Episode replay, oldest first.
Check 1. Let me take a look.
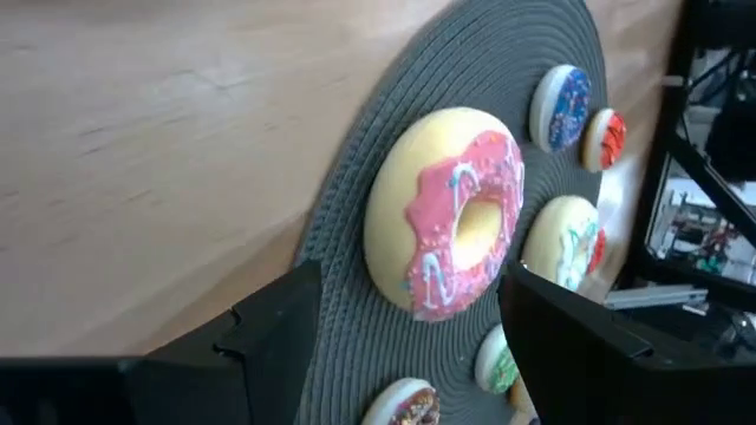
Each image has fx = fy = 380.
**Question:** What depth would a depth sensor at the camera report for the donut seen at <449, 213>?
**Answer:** Looks like 13.1 cm.

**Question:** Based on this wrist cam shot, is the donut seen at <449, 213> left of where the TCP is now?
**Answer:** No.

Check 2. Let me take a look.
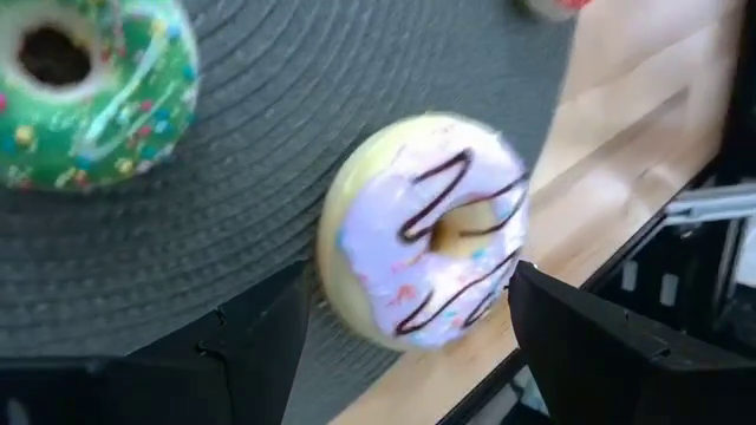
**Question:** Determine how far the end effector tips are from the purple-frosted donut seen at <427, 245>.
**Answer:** Approximately 2.0 cm.

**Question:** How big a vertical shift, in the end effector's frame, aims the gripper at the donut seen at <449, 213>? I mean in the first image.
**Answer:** Jog 1.2 cm up.

